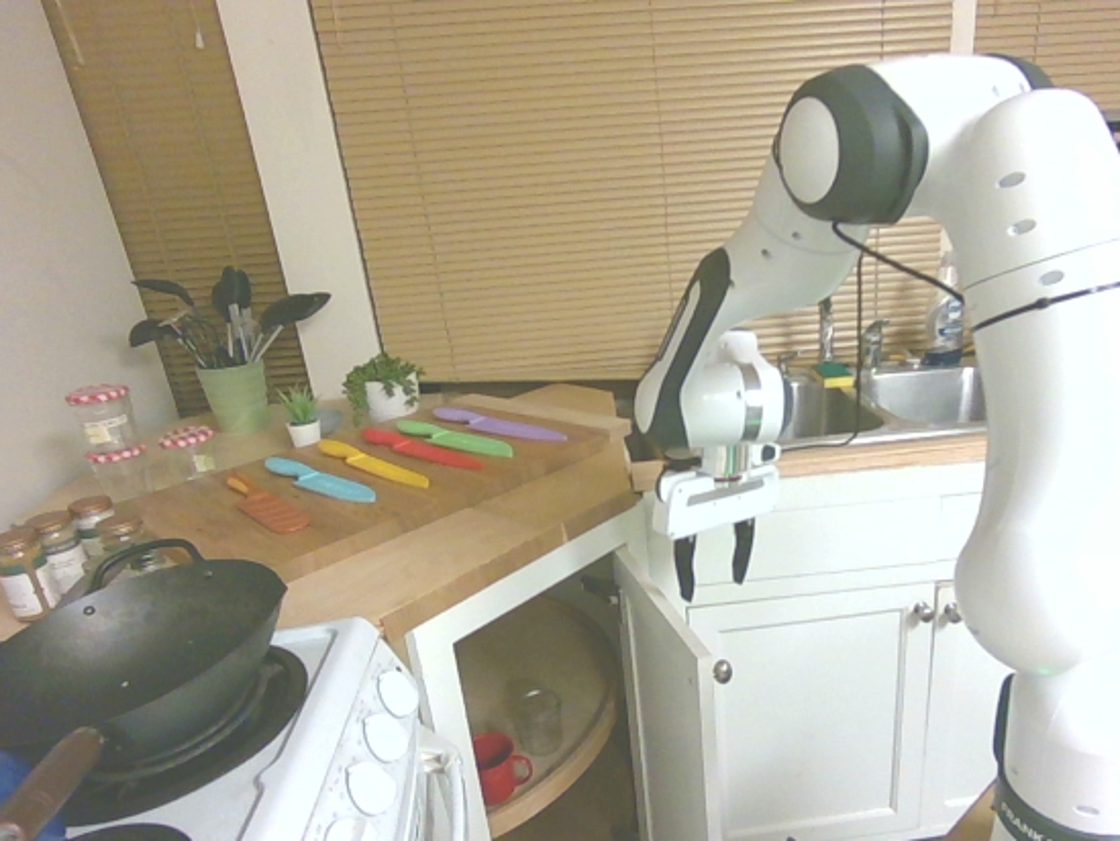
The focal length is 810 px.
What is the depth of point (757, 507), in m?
1.098
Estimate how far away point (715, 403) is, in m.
0.891
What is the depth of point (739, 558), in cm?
111.5
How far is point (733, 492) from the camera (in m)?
1.065
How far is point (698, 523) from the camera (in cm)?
103.5
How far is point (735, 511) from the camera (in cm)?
107.3
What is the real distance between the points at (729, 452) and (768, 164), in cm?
39.0
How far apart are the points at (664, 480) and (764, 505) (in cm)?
17.6
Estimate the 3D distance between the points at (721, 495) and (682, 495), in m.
0.070
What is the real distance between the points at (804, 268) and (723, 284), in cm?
7.9
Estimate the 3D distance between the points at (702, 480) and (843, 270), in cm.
35.7
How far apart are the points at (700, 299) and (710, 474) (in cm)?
29.8
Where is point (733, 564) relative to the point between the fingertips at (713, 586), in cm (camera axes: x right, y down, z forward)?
3.0, -2.9, 1.9
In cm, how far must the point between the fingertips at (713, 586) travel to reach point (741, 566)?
4.9
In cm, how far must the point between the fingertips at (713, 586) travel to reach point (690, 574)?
6.3
